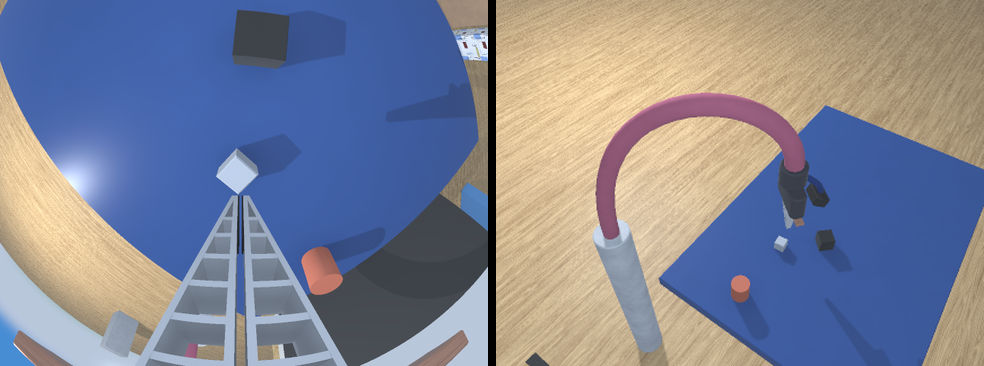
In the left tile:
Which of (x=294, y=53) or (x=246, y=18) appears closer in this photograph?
(x=246, y=18)

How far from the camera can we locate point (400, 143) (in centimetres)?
16.7

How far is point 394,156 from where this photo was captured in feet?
0.569

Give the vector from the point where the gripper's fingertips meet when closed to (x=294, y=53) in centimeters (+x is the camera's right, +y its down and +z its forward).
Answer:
(4.5, -12.1, 3.7)

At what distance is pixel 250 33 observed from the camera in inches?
3.99

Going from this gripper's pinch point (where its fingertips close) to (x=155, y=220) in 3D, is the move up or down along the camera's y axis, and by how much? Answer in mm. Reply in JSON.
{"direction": "down", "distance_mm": 32}

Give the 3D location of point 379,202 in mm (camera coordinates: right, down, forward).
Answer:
(169, 24, 198)

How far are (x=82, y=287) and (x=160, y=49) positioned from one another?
2.483 metres

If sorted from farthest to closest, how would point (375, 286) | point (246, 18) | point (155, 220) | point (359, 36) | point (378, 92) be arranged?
point (375, 286)
point (155, 220)
point (378, 92)
point (359, 36)
point (246, 18)

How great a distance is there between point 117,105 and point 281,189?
18.4cm

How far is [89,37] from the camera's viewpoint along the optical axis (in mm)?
114

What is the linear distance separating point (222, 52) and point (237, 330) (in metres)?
2.138

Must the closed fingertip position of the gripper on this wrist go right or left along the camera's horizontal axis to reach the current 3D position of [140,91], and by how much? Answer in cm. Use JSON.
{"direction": "left", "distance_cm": 9.3}

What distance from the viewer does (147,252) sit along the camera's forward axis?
22.5cm

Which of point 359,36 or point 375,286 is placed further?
point 375,286

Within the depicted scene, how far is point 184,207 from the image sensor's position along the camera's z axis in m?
0.196

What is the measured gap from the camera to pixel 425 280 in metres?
0.282

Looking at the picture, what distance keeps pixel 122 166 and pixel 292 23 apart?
21.5 cm

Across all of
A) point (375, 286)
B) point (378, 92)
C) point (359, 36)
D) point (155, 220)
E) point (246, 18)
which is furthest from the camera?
point (375, 286)

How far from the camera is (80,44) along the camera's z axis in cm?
11.6

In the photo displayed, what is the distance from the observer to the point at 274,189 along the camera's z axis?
188 millimetres

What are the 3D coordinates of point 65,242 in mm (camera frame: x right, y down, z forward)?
(-1514, 503, 1094)

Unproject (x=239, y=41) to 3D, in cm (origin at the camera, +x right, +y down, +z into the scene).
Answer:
(-0.3, -9.3, 10.4)

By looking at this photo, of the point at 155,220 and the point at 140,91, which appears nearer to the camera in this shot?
the point at 140,91

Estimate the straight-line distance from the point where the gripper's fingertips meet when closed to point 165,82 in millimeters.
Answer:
128

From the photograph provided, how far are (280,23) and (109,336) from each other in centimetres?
243.3

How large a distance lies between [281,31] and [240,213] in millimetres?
168
